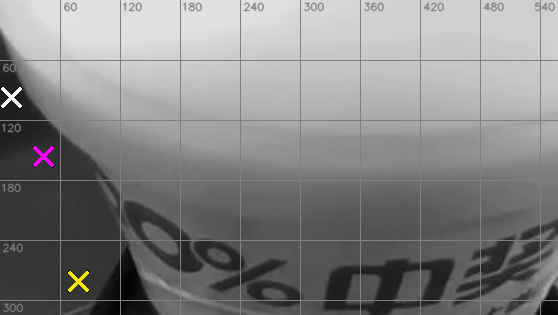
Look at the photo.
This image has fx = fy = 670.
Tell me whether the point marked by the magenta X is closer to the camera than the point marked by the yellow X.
No.

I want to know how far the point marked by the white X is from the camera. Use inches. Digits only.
18.2

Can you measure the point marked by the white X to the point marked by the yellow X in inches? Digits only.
7.0

